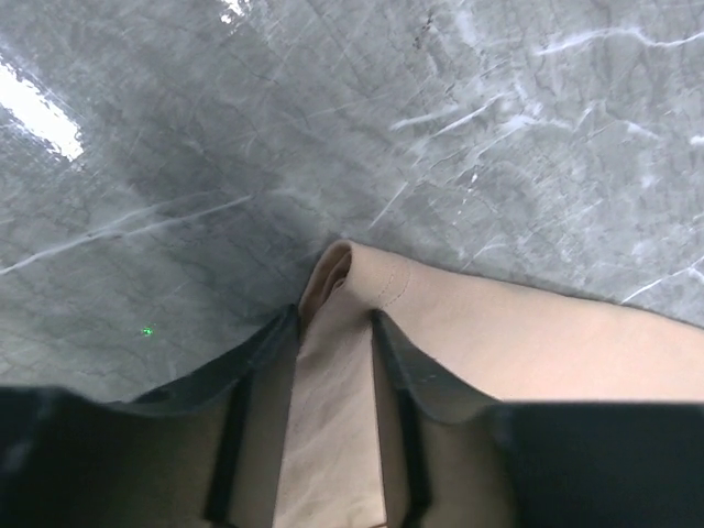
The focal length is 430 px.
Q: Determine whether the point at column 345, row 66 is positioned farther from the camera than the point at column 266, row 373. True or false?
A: true
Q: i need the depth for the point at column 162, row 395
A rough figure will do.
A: 0.07 m
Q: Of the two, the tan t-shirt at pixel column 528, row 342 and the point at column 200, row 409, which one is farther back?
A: the tan t-shirt at pixel column 528, row 342
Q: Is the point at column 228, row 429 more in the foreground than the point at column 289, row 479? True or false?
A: true
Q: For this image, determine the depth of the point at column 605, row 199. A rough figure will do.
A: 0.19 m
